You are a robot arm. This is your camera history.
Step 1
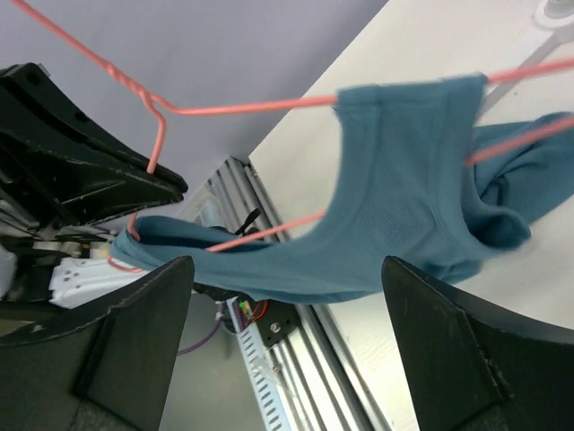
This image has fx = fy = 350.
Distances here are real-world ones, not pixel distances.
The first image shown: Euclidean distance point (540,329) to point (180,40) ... 627 mm
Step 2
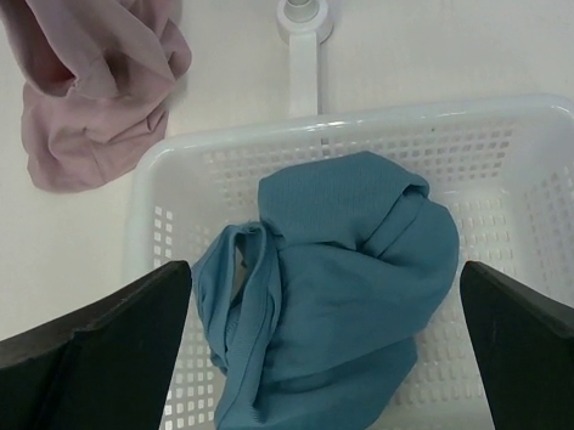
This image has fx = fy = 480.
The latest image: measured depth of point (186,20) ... 535 mm
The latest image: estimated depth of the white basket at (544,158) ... 366 mm
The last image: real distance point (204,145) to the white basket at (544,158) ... 269 mm
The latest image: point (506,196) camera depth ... 420 mm
